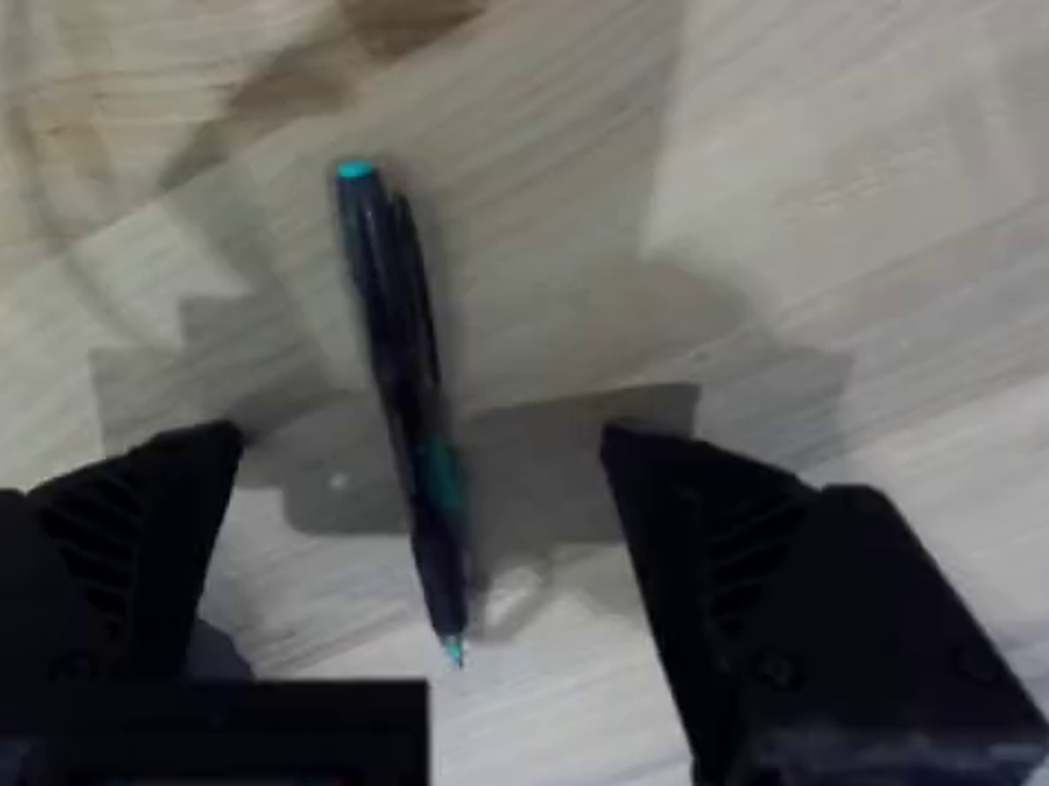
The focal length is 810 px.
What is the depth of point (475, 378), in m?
0.198
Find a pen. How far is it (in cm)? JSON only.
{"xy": [374, 219], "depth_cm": 17.2}
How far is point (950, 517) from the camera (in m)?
0.213
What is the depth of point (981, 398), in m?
0.197
